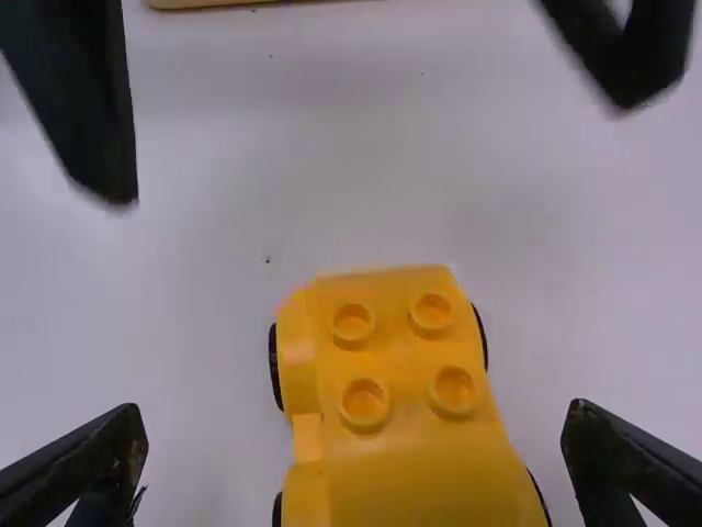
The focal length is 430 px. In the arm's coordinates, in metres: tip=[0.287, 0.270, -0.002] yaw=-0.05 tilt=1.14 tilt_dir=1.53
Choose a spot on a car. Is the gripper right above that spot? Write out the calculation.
Car: at (422, 483)
Where the gripper would land: (355, 426)
Offset right in the picture: about 0.012 m
Offset up in the picture: about -0.015 m
Picture right, in the arm's axes = (cos(yaw), sin(yaw)) = (cos(-0.05), sin(-0.05)) = (0.999, -0.050)
Picture up, in the arm's axes = (-sin(yaw), cos(yaw)) = (0.050, 0.999)
Move = offset right * picture right + offset up * picture up = 0.012 * (0.999, -0.050) + (-0.015) * (0.050, 0.999) = (0.011, -0.016) m
New position = tip + move = (0.287, 0.270) + (0.011, -0.016) = (0.298, 0.254) m
Distance to move = sqrt(0.011^2 + (-0.016)^2) = 0.019 m
Lined up (within 0.02 m)? 0.019 < 0.02, so yes
